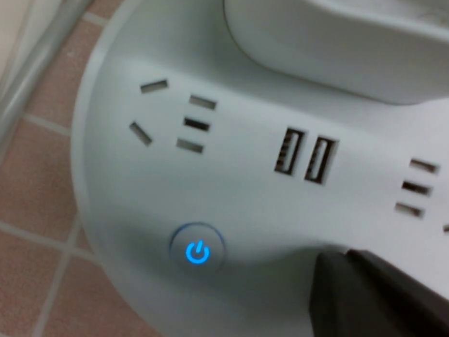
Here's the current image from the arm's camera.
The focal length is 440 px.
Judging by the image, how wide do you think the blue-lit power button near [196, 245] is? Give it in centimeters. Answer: roughly 1.5 centimetres
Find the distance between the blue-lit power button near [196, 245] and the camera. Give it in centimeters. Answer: roughly 12.4 centimetres
